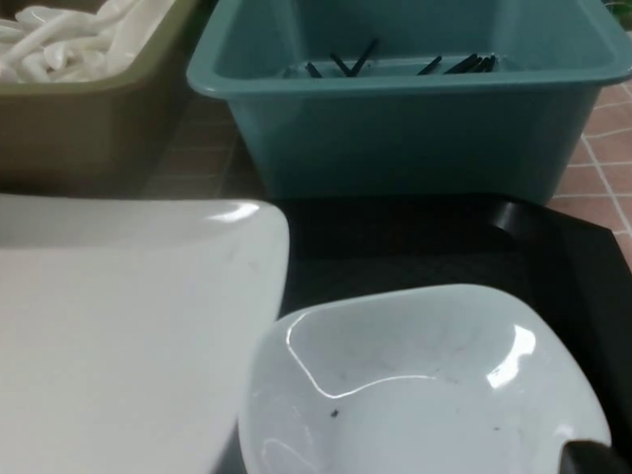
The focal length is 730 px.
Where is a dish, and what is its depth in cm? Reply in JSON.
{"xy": [420, 402], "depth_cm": 31.0}
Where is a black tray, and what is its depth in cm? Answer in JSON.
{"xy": [373, 246], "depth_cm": 40.4}
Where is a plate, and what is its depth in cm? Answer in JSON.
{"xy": [71, 314], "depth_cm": 36.1}
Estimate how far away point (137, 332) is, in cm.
35.0
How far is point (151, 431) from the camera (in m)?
0.30
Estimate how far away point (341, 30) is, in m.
0.60
